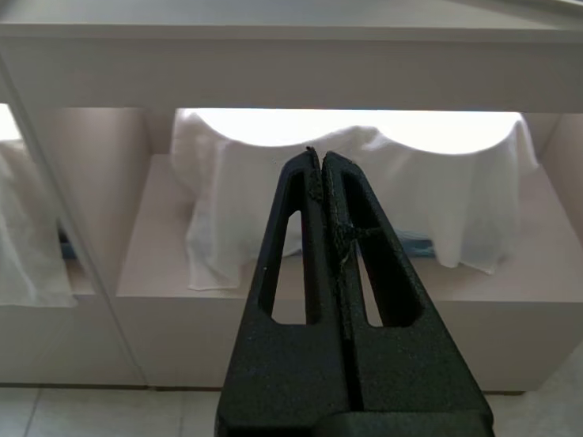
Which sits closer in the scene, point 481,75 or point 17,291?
point 481,75

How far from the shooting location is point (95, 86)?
52.1cm

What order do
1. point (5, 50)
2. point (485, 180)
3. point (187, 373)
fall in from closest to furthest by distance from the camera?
point (5, 50), point (485, 180), point (187, 373)

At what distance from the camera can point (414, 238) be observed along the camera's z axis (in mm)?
869

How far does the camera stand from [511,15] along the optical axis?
491 mm

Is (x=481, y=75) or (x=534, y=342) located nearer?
(x=481, y=75)

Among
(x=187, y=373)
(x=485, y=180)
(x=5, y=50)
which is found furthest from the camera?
(x=187, y=373)

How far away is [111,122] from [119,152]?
0.063 meters

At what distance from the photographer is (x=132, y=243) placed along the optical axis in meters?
0.912

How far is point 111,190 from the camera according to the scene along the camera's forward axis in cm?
81.1

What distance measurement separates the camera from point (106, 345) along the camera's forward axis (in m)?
0.983

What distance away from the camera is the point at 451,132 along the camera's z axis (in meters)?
0.755

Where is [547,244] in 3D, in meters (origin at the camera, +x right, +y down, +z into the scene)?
(0.459, 0.046, 0.944)

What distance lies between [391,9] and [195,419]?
0.935m

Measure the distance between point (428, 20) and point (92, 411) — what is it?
3.421 ft

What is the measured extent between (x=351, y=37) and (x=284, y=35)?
0.063m

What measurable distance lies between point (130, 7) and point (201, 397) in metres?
0.884

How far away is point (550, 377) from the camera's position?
43.95 inches

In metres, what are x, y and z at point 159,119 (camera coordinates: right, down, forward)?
(-0.262, -0.195, 1.009)

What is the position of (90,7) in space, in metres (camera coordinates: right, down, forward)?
(-0.194, -0.203, 0.484)

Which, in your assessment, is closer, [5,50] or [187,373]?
[5,50]

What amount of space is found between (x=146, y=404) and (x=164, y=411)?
0.142 ft

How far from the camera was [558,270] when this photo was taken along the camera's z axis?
0.912 meters
